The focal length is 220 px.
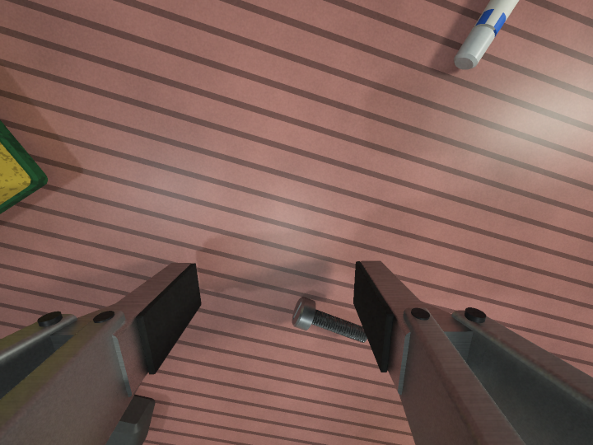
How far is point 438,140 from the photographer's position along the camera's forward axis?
10.4 centimetres

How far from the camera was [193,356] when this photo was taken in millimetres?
130

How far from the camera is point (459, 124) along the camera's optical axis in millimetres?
102

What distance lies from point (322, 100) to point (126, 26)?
83mm

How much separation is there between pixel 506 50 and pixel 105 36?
166mm

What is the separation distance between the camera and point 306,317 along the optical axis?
109 millimetres

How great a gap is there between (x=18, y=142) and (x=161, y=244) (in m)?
0.072

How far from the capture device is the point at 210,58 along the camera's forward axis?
0.306 feet

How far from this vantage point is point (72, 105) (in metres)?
0.096

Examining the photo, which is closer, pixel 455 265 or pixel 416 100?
pixel 416 100

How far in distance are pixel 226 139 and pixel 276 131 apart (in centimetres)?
2.3

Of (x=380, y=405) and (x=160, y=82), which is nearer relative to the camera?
(x=160, y=82)

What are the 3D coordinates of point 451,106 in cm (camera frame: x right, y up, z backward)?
(6.9, 5.2, -10.0)

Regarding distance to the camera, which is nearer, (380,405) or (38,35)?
(38,35)

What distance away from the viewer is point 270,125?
10.0cm

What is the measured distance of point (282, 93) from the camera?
3.82 inches

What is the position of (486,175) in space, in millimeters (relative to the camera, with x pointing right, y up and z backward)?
(91, 22, -108)

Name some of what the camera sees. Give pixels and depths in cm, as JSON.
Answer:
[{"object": "bolt", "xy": [324, 320], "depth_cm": 11.4}]
